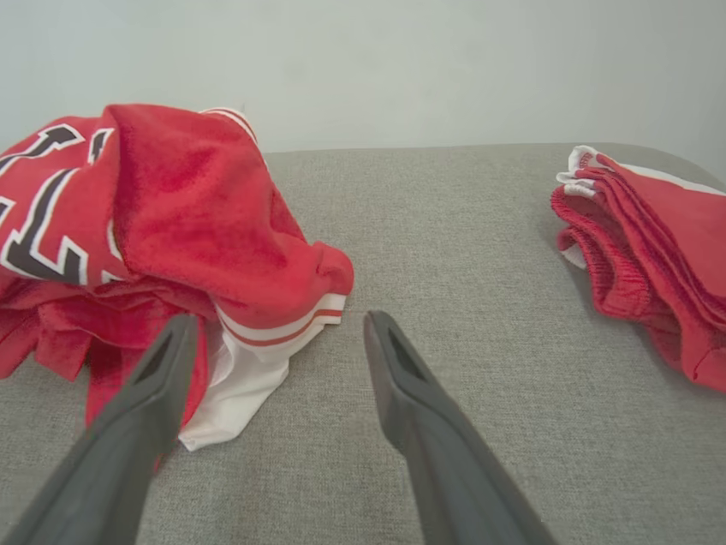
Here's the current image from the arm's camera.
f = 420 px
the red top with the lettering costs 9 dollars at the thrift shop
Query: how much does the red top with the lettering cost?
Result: it costs 9 dollars.
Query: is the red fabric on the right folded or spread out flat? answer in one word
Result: folded
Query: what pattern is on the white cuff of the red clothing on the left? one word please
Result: stripe
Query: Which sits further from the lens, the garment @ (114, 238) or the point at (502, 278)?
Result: It would be the point at (502, 278).
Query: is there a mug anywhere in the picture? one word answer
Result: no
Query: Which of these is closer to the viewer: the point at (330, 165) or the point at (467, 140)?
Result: The nearer one is the point at (330, 165).
